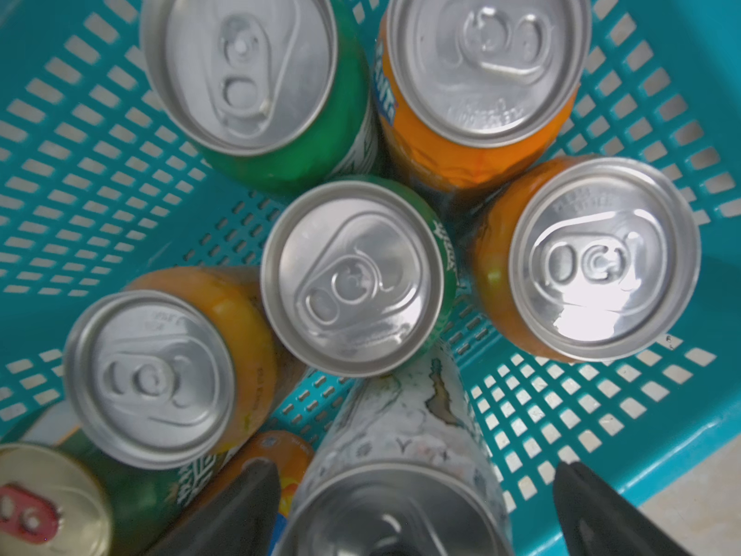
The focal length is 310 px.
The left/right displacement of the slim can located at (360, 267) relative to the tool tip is 1.2 cm left.
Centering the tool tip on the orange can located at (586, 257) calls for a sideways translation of 4.8 cm right.
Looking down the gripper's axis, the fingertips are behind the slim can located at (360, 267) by 1.5 cm.
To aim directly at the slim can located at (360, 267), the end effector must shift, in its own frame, up.
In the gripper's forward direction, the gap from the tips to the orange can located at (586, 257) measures 1.6 cm.
